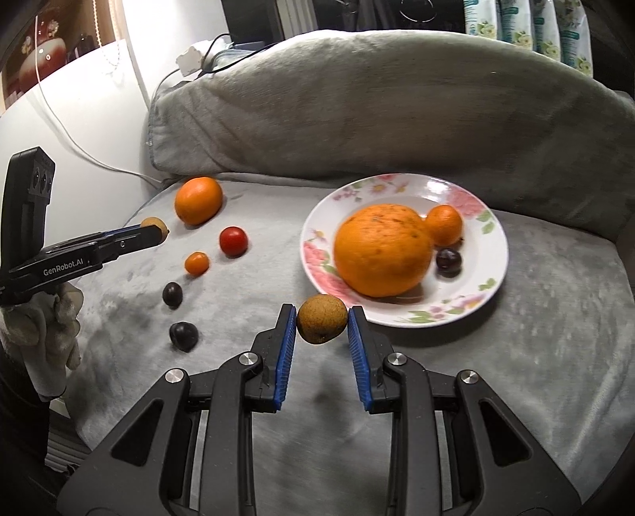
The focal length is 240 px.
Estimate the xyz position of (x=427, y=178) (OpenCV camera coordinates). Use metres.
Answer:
(0.116, -0.077, 0.236)

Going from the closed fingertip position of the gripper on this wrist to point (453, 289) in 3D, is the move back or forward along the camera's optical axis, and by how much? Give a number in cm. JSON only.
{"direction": "forward", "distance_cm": 3.2}

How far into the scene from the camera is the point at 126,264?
28.8 cm

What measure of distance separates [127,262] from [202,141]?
9.49 inches

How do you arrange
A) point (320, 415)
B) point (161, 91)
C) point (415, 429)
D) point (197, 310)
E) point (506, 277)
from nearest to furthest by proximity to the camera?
1. point (415, 429)
2. point (320, 415)
3. point (506, 277)
4. point (197, 310)
5. point (161, 91)

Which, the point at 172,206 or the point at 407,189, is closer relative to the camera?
the point at 407,189

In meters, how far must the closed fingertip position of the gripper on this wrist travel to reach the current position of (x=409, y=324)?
0.054

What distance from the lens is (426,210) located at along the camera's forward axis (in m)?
0.230

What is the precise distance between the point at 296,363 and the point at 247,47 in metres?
0.465

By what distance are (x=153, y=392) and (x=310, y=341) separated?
8.0 centimetres

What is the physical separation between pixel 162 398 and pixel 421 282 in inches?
7.24

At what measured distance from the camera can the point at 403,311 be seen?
0.497 ft

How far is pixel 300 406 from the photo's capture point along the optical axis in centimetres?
13.5

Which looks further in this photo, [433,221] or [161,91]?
[161,91]

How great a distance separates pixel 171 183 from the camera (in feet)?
1.451

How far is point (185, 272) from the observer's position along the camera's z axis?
25.1cm

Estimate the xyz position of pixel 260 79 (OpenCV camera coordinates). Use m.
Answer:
(-0.069, -0.204, 0.233)

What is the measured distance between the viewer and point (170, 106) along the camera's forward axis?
0.336 meters

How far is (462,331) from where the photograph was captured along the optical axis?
148mm

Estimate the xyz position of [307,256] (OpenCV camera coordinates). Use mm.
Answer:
(-9, 4, 194)

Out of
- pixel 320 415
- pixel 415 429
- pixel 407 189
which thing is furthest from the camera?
pixel 407 189

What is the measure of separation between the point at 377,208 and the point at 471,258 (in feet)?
0.309

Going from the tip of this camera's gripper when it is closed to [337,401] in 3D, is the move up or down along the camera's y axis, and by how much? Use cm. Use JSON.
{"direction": "down", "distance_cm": 5.9}

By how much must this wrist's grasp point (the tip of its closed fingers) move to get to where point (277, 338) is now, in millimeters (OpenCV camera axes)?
(-18, -2, -39)

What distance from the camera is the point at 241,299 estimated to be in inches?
8.27

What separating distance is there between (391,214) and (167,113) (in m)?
0.460

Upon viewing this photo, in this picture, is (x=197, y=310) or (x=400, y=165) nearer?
(x=197, y=310)
